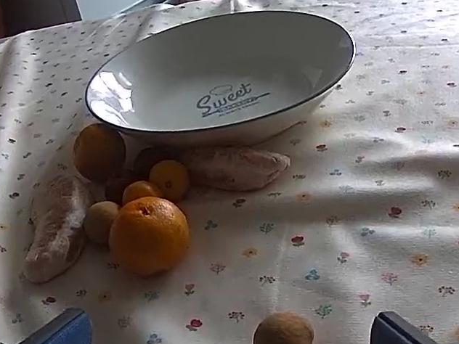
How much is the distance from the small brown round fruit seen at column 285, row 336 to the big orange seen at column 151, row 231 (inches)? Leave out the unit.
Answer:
3.6
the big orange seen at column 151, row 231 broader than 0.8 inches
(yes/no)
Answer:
yes
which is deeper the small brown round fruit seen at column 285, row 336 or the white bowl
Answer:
white bowl
